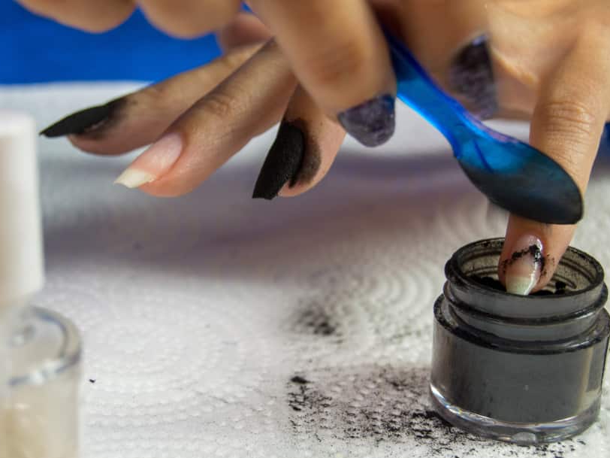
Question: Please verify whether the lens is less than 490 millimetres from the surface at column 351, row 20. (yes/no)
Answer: Yes.

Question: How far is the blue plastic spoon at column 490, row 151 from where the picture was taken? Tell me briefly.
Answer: Approximately 253 millimetres.

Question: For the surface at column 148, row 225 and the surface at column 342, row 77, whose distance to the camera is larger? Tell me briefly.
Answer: The surface at column 148, row 225, I'd say.

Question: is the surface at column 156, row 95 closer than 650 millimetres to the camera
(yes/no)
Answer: Yes.

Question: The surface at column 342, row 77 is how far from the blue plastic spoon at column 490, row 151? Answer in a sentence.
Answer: My estimate is 38 millimetres.

